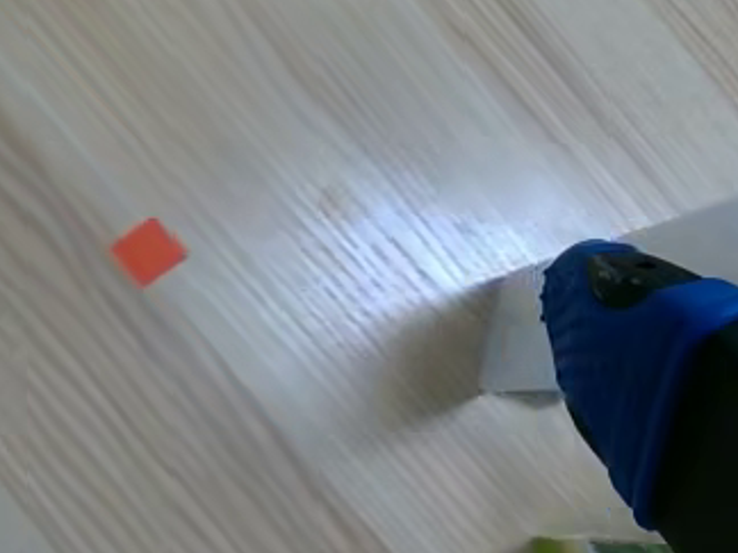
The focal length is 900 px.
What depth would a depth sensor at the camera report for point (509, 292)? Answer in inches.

13.8 inches.

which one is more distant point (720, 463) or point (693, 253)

Point (693, 253).

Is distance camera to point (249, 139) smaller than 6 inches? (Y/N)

N.

